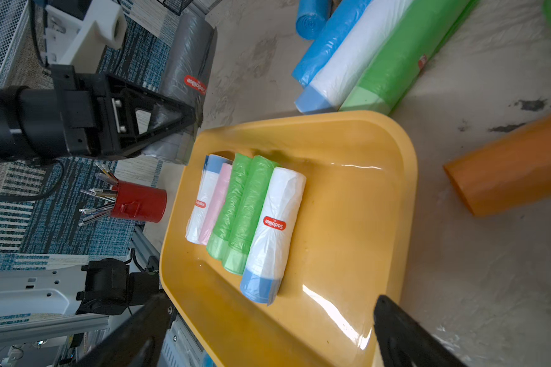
The in-plane displacement between the gripper axis and the white roll near (334, 81) amounts to 71mm right and 81mm up.
Distance from the fingertips to the blue roll near (350, 14): 296mm.
Along the gripper's pointing direction, the white roll near (334, 81) lies ahead of the fingertips by 204mm.
